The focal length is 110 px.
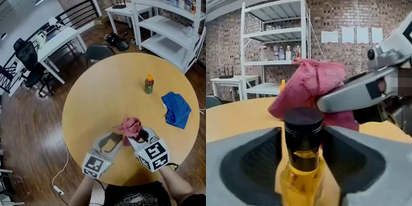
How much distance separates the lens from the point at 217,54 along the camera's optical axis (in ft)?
6.556

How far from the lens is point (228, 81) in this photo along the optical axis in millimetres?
1518

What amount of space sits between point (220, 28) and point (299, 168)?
3.324 m

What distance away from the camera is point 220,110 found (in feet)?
1.686

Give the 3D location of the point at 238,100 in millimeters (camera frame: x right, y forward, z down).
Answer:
(-1677, 2280, -1)

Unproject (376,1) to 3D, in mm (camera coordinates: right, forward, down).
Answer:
(1354, 1241, -1811)

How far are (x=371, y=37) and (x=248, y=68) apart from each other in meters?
2.565

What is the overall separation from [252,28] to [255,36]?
2.728 feet

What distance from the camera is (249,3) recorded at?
1.492 metres

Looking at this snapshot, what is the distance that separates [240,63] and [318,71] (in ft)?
8.444

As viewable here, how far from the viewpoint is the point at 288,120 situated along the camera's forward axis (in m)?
0.080

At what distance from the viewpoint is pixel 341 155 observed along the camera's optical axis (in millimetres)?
85

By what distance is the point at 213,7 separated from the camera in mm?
1475

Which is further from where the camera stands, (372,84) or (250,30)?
(250,30)

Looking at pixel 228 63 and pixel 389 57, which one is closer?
pixel 389 57

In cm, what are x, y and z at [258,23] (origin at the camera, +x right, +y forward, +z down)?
(-106.5, 166.2, -159.5)

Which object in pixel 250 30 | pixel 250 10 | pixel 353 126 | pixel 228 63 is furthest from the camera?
pixel 228 63

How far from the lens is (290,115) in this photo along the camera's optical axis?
0.086m

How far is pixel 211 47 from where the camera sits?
195.3cm

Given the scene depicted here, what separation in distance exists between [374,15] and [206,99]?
262.5 cm

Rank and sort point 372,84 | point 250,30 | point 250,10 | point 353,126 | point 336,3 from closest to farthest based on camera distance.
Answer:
point 372,84
point 353,126
point 250,10
point 336,3
point 250,30

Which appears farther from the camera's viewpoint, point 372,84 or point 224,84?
point 224,84

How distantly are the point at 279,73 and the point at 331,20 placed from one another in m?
1.417
